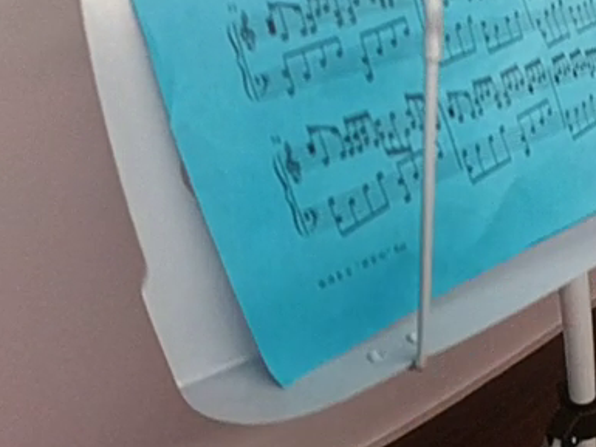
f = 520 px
The point at (499,113) appears at a camera distance of 16.9 cm.
The point at (503,121) sits 16.9 cm from the camera.
From the viewpoint of this photo, the point at (288,178) is 14.6 cm away.
The z-distance from the camera to the point at (411,348) is 15.0 cm.
The Euclidean distance from the point at (223,23) to the point at (503,121) measures 10.0 cm.
Measured point to point, the point at (143,164) and the point at (411,348) are 9.5 cm apart.
Measured from the camera, the point at (143,164) is 14.2 cm away.
Measured from the camera, the farther of the point at (223,23) and the point at (8,95) is the point at (8,95).
